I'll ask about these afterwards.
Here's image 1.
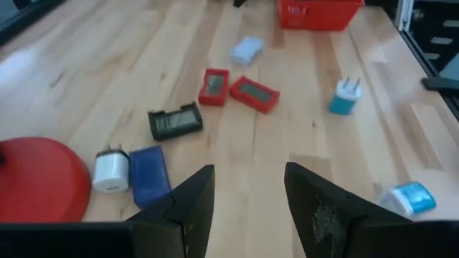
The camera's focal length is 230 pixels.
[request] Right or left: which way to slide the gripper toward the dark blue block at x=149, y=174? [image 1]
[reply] Left.
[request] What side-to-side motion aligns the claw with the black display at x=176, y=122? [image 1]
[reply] 78 mm left.
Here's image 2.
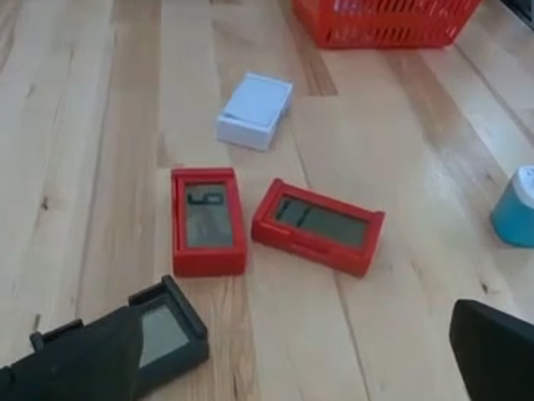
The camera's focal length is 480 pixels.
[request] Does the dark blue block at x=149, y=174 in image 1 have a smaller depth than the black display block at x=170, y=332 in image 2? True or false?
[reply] False.
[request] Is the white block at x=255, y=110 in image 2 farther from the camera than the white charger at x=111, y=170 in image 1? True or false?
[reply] True.
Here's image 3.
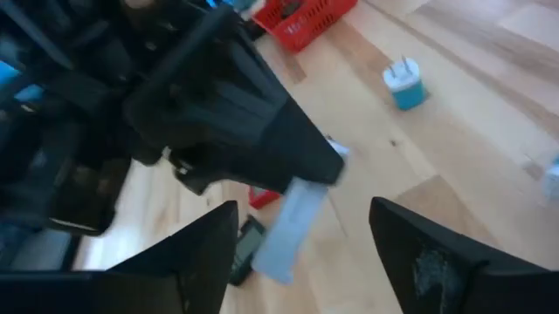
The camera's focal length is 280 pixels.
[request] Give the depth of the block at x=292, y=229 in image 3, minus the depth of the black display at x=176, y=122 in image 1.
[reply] -160 mm.
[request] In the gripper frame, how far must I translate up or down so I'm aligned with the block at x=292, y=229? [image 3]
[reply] 16 mm down.
